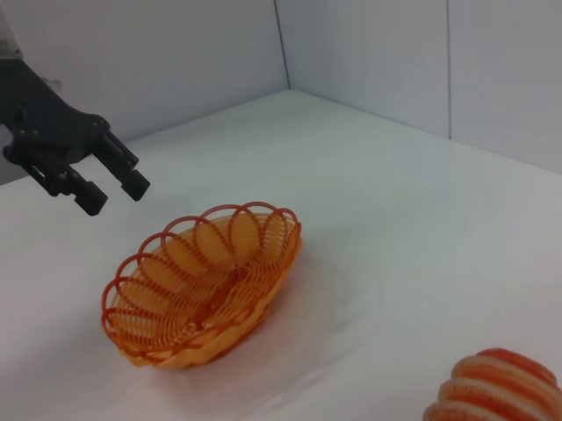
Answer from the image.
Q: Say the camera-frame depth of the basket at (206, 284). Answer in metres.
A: Roughly 0.446 m from the viewpoint.
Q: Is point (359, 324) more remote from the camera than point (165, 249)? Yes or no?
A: no
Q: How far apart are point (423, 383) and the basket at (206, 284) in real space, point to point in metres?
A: It's about 0.198 m.
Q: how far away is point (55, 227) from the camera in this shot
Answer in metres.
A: Estimated at 0.614 m.
